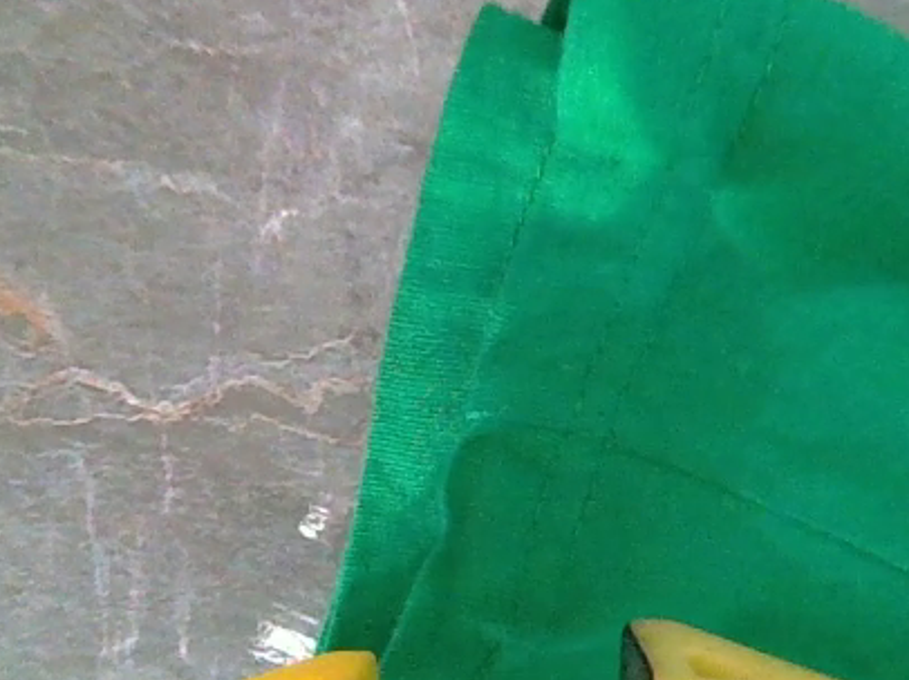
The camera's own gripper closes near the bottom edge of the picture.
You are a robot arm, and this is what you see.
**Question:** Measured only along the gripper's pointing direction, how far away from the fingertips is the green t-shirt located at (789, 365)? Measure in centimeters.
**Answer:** 2.7 centimeters.

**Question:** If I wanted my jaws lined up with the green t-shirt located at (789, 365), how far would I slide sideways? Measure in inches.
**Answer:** 1.4 inches right.

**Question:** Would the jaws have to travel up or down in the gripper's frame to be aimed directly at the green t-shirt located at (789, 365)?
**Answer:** Up.

